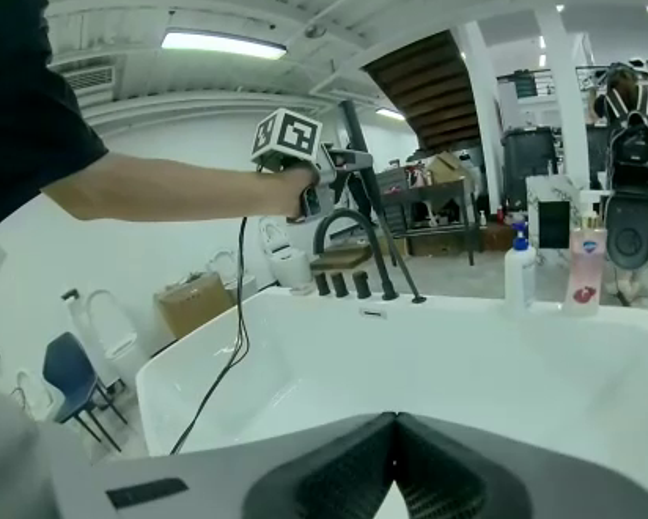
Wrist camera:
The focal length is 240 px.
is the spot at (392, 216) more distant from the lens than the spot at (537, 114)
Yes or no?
no
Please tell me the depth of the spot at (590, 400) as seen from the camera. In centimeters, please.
The estimated depth of the spot at (590, 400) from the camera is 25 centimetres.
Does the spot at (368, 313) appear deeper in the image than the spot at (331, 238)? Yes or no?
no
